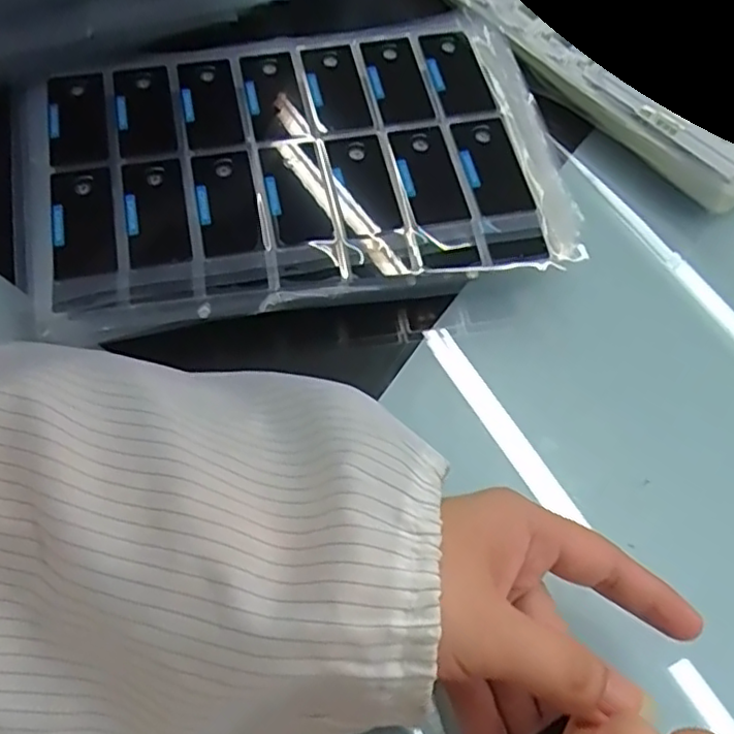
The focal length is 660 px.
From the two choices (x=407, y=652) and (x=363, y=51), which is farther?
(x=363, y=51)

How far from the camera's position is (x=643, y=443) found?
1188 millimetres

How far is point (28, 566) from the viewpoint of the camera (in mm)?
205

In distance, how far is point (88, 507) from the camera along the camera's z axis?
0.202 meters

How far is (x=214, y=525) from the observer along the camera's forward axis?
19.8cm

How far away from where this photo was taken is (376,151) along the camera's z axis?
0.330 m

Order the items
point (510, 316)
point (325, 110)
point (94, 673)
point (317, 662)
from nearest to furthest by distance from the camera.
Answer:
point (317, 662) < point (94, 673) < point (325, 110) < point (510, 316)

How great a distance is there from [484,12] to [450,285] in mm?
185

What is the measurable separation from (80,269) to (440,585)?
207 mm

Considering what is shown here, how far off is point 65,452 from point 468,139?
0.241m

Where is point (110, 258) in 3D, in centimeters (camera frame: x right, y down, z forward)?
(-11.2, -4.8, 28.9)

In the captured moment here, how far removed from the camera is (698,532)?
45.46 inches

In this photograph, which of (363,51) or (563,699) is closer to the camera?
(563,699)

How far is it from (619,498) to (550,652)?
110.9 cm

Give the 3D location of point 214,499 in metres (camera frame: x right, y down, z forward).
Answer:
(-0.047, 0.041, 0.204)

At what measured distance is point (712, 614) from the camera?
1140 mm

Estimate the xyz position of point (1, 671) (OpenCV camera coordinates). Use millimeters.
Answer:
(-114, 95, 203)

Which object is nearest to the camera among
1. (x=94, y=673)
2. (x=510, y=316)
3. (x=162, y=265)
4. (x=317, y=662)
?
(x=317, y=662)

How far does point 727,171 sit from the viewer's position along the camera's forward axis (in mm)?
335

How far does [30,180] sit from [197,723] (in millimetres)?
245

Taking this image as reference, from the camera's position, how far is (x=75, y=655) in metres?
0.205

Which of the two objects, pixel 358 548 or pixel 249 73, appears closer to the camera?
pixel 358 548

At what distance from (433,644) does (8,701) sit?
13.5 cm
